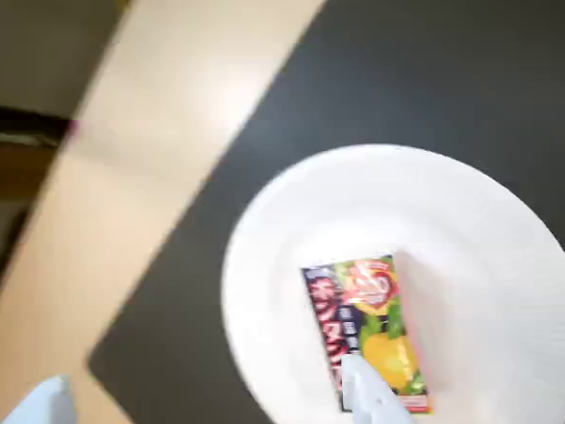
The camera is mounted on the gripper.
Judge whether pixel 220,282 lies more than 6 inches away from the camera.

yes

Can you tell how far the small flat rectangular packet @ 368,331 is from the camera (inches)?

7.7 inches, roughly.

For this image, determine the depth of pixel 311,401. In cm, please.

I'd say 22.8 centimetres.

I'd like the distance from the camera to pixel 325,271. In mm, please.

Looks like 206 millimetres.

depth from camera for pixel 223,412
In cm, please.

Around 26.4 centimetres.

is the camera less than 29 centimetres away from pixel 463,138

yes

